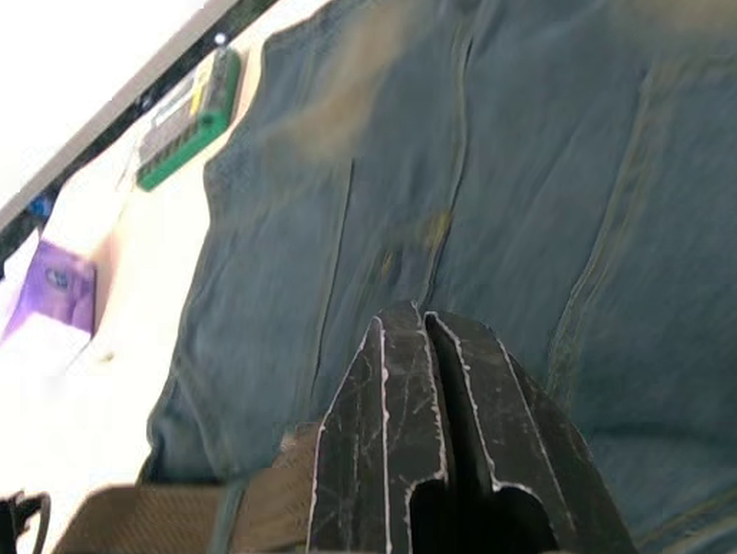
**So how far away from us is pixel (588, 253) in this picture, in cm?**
20.5 cm or so.

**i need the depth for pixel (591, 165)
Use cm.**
22.0 cm, roughly.

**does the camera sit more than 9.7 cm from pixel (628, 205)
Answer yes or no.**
yes

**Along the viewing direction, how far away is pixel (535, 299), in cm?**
I'd estimate 21.2 cm.

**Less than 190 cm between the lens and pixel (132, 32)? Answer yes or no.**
yes

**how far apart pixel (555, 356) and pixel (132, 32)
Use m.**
About 0.779 m.

